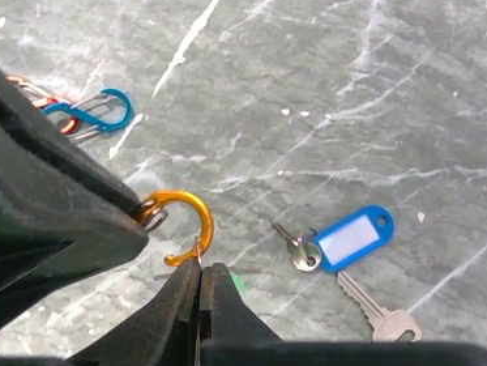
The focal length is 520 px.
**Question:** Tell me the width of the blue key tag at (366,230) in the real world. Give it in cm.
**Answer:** ~2.3 cm.

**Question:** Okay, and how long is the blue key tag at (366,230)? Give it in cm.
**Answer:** ~4.3 cm.

